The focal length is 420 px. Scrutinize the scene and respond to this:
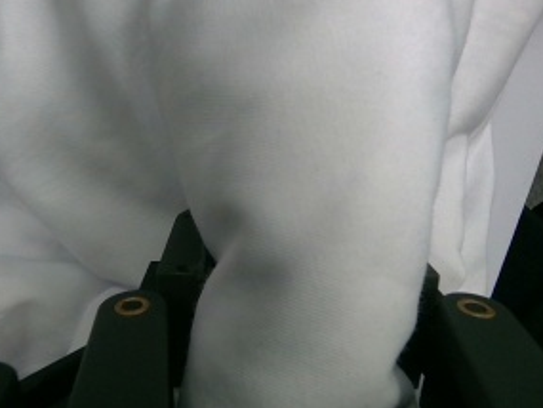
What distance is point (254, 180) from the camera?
67mm

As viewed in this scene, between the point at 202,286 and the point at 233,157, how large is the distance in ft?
0.087

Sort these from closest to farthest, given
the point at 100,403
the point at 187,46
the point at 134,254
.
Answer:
1. the point at 100,403
2. the point at 187,46
3. the point at 134,254

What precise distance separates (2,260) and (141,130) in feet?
0.221

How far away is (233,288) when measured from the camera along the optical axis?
0.221ft

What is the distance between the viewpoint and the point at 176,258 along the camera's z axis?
0.084 m

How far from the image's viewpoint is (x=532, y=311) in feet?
0.986

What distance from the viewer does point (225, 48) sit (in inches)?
2.79

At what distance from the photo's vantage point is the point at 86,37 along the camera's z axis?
0.097 m

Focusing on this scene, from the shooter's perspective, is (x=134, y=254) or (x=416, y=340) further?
(x=134, y=254)

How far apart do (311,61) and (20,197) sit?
92 millimetres

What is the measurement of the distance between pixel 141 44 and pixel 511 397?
0.096 m

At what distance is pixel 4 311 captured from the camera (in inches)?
4.71

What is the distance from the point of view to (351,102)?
0.208 feet

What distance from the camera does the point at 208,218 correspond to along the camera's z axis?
0.251 ft

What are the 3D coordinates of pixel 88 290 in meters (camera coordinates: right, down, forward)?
(-0.056, 0.026, 0.121)

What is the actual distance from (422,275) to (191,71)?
53 mm

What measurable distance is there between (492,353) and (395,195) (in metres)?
0.027

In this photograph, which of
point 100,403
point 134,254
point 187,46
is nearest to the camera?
point 100,403

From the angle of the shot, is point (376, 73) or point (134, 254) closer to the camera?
point (376, 73)

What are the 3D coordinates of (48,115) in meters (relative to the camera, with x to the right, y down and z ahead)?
(-0.060, -0.024, 0.107)

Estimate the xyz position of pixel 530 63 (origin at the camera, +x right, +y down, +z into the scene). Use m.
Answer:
(0.142, -0.077, 0.239)
